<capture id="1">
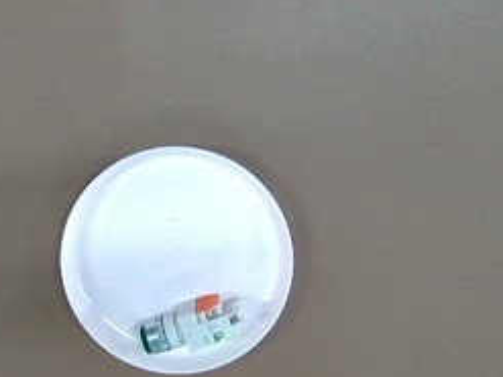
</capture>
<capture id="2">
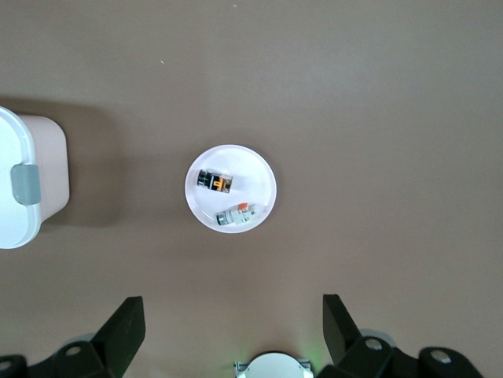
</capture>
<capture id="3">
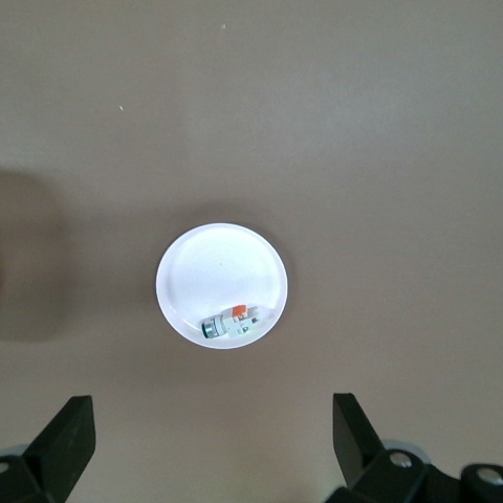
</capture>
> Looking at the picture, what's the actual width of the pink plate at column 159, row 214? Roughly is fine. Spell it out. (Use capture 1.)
nineteen centimetres
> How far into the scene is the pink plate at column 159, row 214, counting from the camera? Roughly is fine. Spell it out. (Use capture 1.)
sixty-three centimetres
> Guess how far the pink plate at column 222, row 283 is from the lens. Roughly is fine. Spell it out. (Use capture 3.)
fifty-eight centimetres
